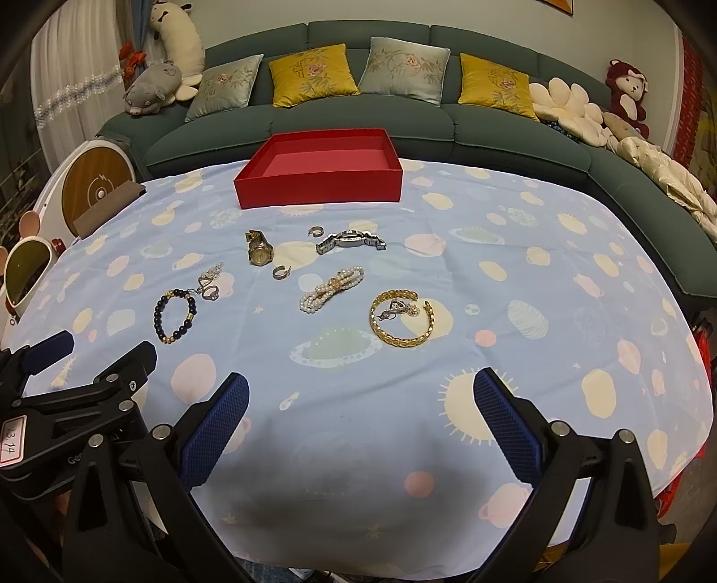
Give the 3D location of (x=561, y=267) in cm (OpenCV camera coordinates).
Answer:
(26.2, -3.0, 28.6)

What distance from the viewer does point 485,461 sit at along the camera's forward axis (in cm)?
15.2

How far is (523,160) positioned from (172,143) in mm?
1533

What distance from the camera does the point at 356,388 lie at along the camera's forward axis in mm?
198

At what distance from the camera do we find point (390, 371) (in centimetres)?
20.7

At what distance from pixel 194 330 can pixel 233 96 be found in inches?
55.65

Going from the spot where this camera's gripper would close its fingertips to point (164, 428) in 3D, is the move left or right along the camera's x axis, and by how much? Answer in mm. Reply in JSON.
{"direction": "left", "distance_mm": 61}

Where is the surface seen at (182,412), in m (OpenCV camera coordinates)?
(-0.144, 0.100, 0.176)

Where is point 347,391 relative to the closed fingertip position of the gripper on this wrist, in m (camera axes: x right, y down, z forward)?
(-0.010, 0.038, 0.067)

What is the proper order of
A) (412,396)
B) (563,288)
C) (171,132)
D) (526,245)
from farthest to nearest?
(171,132)
(526,245)
(563,288)
(412,396)

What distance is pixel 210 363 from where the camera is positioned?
209 millimetres

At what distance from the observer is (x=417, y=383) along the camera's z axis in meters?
0.199

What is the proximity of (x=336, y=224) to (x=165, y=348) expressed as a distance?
0.814ft

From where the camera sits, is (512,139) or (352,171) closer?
(352,171)

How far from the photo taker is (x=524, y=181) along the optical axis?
1.515 feet

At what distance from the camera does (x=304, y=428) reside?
17.6 centimetres

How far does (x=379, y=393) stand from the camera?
19.4 cm

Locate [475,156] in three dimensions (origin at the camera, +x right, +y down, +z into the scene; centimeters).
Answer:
(45.1, -51.9, 90.9)

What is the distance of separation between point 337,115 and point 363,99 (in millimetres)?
221

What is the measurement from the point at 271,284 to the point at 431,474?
225 mm

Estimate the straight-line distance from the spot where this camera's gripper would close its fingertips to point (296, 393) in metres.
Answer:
0.091

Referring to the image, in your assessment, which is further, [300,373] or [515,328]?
[515,328]

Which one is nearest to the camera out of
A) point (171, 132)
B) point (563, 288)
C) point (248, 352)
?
point (248, 352)

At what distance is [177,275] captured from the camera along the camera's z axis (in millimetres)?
287

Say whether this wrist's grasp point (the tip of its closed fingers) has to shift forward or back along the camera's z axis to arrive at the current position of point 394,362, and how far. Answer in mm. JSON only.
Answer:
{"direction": "forward", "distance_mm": 83}

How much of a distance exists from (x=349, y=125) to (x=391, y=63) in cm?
54.7

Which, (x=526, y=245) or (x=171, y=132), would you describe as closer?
(x=526, y=245)
